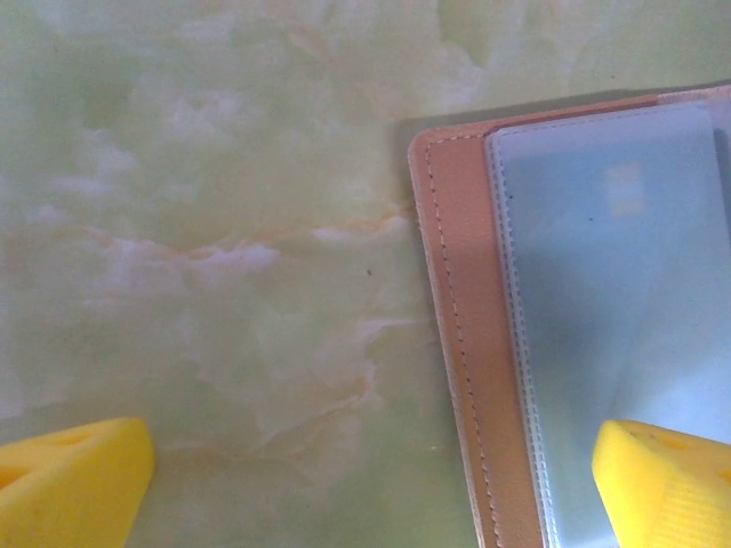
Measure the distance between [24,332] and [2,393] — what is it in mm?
13

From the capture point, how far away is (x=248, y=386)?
97 millimetres

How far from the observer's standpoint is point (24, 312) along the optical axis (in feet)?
0.30

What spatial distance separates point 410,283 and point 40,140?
8.3 centimetres

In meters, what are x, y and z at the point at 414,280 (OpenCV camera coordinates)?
(0.011, 0.001, 0.101)

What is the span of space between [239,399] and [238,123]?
0.06m

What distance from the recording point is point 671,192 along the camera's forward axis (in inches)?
4.03

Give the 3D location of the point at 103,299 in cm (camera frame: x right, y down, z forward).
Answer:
(-5.5, 0.5, 9.3)

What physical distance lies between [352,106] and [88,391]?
0.08m

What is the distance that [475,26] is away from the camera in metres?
0.10

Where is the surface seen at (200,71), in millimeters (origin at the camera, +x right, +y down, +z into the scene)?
(-35, -43, 94)

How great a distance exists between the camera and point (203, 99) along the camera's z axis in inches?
3.73

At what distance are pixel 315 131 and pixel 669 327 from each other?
9.2 cm

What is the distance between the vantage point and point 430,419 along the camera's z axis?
0.335ft

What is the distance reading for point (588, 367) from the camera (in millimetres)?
102

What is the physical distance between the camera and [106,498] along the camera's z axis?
7.9 cm

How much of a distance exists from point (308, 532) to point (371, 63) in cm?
10.5

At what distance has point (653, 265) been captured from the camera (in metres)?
0.10
